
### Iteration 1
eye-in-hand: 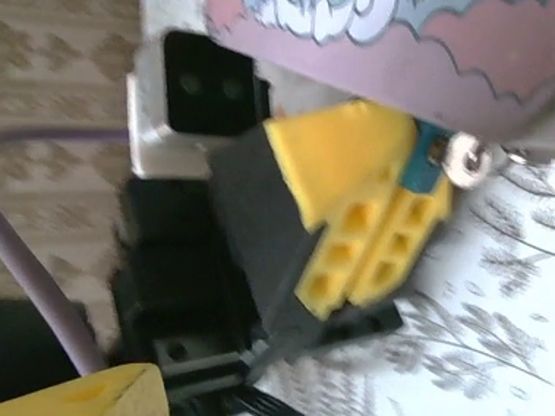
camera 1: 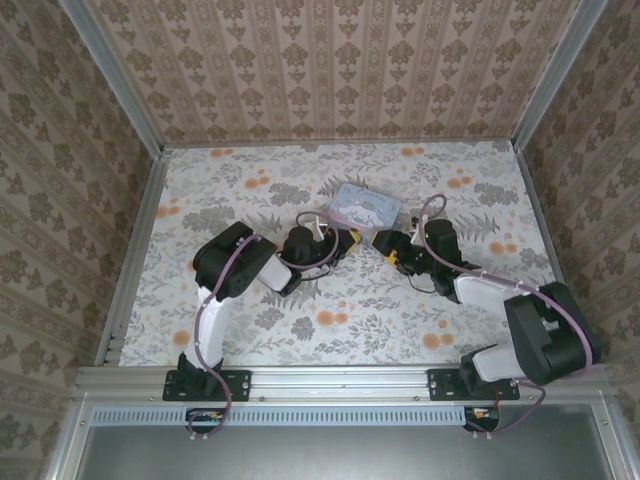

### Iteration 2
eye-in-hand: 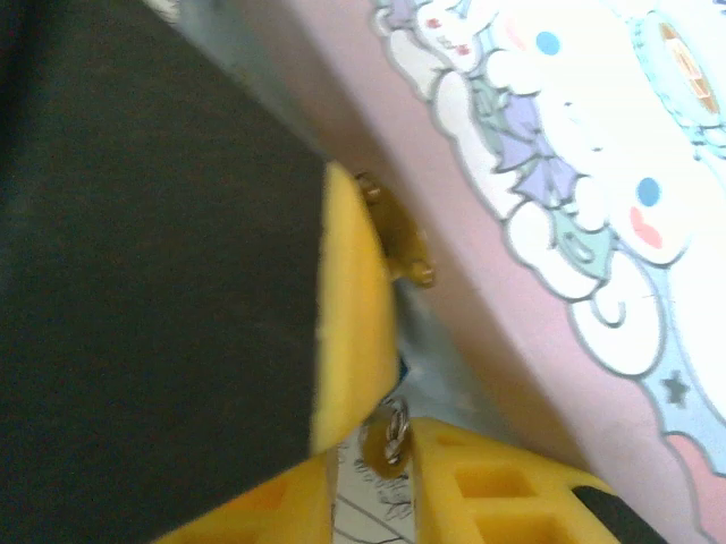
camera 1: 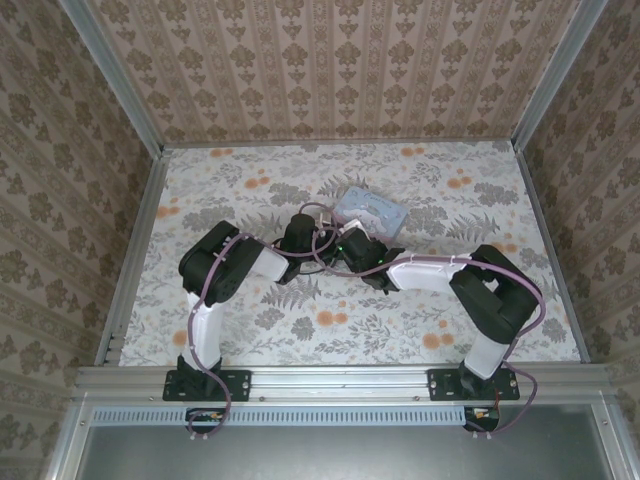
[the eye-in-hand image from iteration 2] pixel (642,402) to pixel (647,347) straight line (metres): 0.010
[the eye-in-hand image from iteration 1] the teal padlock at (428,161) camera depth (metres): 0.149
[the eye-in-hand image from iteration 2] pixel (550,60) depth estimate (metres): 0.088
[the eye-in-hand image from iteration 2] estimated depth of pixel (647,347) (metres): 0.075
